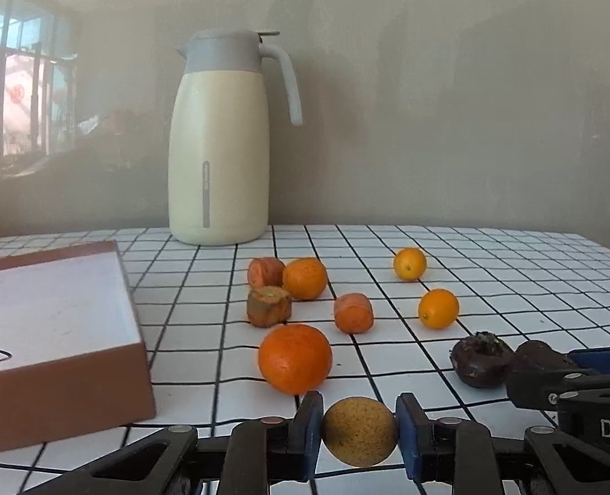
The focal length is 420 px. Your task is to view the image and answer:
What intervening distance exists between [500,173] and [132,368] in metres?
0.662

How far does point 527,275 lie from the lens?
1.461 ft

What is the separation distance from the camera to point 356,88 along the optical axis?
611 mm

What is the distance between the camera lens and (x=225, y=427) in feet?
0.654

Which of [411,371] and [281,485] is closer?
[281,485]

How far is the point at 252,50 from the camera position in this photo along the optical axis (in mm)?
476

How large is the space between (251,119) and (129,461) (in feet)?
1.514

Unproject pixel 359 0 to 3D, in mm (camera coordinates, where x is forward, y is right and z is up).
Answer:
(571, 71, 391)

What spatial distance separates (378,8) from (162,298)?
52.9cm

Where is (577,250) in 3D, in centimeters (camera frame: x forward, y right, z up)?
(56.9, 43.2, 0.7)

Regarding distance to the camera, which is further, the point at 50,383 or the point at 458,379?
the point at 458,379

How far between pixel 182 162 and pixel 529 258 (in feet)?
1.526

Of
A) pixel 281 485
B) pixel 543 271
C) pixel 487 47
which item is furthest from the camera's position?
pixel 487 47

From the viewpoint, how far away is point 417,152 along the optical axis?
64.4 centimetres

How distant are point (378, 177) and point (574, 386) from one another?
54.6 cm

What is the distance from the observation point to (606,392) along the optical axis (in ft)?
0.346

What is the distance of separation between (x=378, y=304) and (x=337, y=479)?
0.203 m

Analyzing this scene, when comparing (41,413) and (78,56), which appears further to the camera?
(78,56)

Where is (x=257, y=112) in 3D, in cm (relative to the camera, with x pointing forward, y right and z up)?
(49.9, -6.1, 16.7)

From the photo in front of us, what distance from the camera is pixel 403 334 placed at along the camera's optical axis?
0.991 feet

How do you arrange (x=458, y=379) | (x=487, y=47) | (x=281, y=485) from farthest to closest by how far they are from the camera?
1. (x=487, y=47)
2. (x=458, y=379)
3. (x=281, y=485)

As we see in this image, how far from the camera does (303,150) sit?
62.8cm

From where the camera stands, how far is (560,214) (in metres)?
0.695
